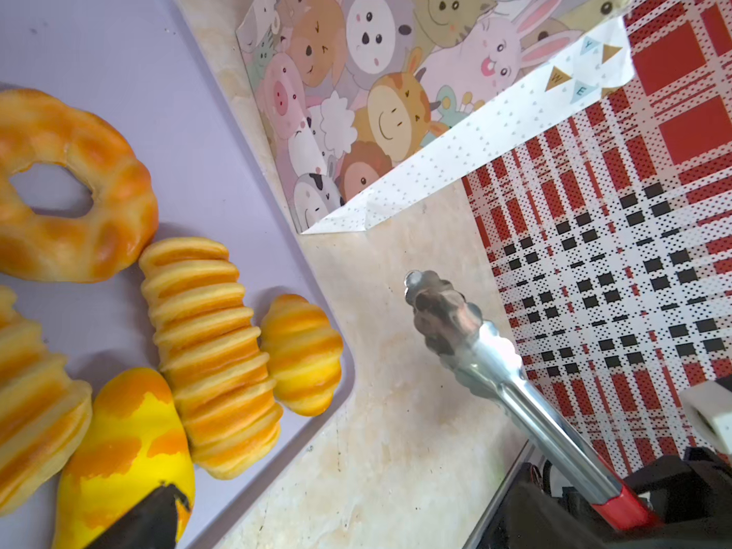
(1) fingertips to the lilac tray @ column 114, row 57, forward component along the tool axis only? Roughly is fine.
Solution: I'd say 25 cm.
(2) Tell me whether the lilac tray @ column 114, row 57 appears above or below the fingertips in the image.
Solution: The lilac tray @ column 114, row 57 appears above the fingertips in the image.
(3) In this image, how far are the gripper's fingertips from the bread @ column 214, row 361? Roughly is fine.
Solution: 14 cm away.
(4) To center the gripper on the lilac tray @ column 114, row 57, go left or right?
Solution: Confirmed: left.
